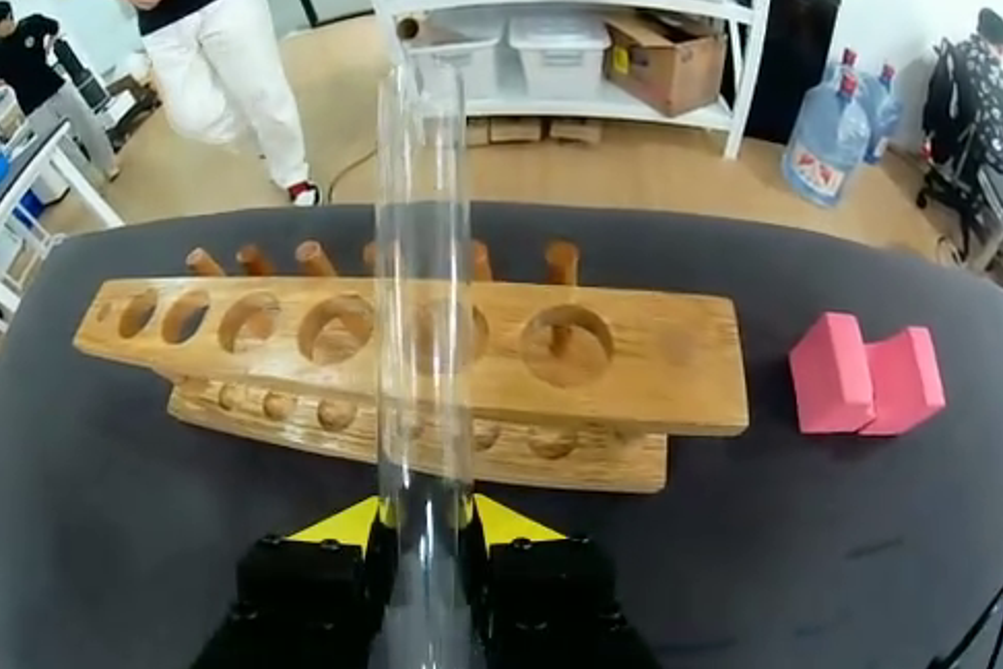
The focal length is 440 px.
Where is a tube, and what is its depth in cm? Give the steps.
Pixel: (422, 211)
Endpoints: (378, 423), (468, 422)
Span in pixels = sqrt((468 - 378)^2 + (423 - 422)^2) = 90 px
Physical span: about 2.0 cm
Depth = focal length * physical span / span in pixels = 440 * 2.0 / 90 = 9.8 cm
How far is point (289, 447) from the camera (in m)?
0.193
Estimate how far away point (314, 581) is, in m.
0.067
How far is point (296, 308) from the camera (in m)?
0.120
